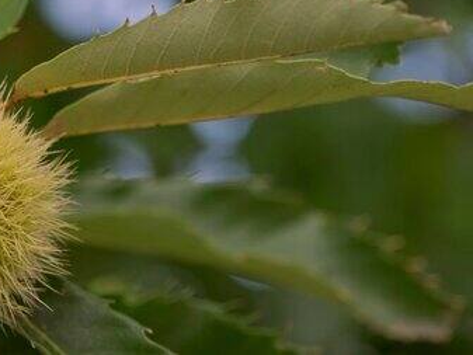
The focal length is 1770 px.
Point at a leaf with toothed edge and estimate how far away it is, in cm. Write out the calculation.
Position in the image: (228, 37)
Opposite edges: (17, 83), (447, 24)
Size in the image = √((447 - 17)² + (83 - 24)²) = 434 px
True size ≈ 10.5 cm
Depth = focal length × true size / size in the image = 1770 × 10.5 / 434 = 42.8 cm
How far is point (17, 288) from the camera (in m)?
0.427
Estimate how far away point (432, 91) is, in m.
0.420
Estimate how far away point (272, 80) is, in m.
0.427
